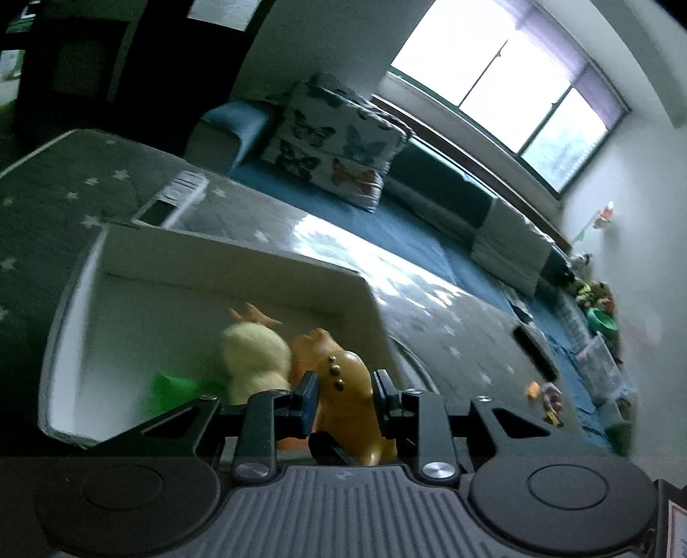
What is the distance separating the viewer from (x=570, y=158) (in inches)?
85.91

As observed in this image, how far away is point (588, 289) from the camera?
185.2 centimetres

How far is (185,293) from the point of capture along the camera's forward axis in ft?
0.945

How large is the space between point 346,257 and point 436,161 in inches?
57.24

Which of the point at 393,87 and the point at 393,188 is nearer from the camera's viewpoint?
the point at 393,188

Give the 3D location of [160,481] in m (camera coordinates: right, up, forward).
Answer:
(-0.038, -0.037, 0.050)

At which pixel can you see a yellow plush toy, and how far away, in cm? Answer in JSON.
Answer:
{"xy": [256, 359], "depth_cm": 22.9}

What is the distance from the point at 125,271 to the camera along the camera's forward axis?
0.252 m

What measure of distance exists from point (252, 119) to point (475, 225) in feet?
4.677

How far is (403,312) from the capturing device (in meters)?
0.469

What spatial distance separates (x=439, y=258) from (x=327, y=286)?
1294mm

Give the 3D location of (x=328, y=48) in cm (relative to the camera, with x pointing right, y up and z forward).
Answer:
(-8.8, 136.0, 131.3)

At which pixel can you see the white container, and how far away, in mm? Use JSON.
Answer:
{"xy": [215, 262], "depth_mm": 280}

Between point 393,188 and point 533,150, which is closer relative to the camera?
point 393,188

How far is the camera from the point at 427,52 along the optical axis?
1.806 meters

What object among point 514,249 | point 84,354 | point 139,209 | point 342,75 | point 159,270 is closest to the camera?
point 84,354

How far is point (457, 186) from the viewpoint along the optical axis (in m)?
1.716

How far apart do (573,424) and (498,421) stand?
2.231 feet

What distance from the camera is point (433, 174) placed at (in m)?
1.677
